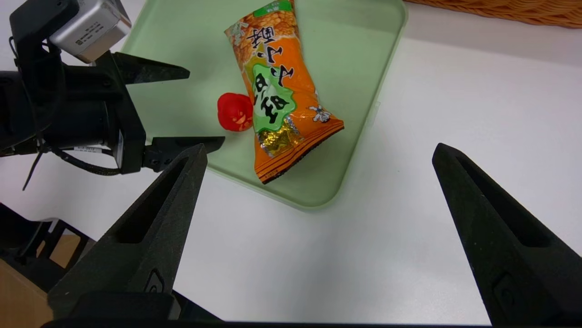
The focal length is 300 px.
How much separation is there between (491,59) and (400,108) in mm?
104

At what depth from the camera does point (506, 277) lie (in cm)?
7.0

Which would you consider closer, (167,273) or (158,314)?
(158,314)

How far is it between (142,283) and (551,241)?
0.098m

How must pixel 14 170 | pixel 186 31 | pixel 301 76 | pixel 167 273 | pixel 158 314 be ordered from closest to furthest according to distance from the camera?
1. pixel 158 314
2. pixel 167 273
3. pixel 301 76
4. pixel 186 31
5. pixel 14 170

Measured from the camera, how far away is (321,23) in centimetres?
36.9

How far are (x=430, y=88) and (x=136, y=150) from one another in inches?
11.55

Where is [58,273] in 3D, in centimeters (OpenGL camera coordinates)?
(-42.3, -19.4, -52.6)

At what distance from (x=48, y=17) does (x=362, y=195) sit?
280mm

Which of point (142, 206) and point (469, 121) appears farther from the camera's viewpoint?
point (469, 121)

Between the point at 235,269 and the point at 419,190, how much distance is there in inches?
8.34

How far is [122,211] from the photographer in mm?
384

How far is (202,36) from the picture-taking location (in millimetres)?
416

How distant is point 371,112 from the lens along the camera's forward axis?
32.2 centimetres

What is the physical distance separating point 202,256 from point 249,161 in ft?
0.398

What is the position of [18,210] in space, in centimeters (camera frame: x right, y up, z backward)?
(-40.8, -6.6, -43.4)

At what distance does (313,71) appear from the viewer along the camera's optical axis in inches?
14.00

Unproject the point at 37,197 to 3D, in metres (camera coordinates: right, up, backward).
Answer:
(-0.377, -0.046, -0.430)

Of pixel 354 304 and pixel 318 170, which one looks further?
pixel 318 170

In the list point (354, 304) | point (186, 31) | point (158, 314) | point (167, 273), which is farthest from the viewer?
point (186, 31)

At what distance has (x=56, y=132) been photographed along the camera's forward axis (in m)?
0.214

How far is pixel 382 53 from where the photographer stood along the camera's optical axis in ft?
1.109

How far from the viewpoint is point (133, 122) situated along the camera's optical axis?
0.742ft
